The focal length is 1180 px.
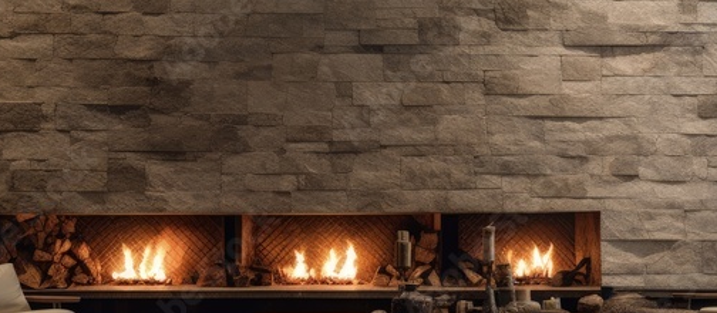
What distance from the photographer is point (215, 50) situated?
26.7 ft

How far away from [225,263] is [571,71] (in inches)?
109

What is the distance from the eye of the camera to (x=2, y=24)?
8.06m

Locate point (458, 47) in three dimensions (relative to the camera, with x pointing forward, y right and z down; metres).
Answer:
(8.21, 0.70, -0.76)

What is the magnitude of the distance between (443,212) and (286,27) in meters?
1.68

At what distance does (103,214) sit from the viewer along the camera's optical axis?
8.17m

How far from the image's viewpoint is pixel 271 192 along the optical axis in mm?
8130

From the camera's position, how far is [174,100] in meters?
8.12

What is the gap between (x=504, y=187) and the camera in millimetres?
8211

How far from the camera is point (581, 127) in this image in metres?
8.26

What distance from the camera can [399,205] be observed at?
818cm

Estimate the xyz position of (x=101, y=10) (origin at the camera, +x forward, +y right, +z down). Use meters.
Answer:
(8.09, -1.78, -1.01)

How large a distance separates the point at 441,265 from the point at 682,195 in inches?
68.7

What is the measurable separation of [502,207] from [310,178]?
135cm

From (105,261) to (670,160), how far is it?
4.08m

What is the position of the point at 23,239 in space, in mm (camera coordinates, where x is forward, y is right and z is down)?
(8397, -2401, 597)

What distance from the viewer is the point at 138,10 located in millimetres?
8101

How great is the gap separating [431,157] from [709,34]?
2.13 meters
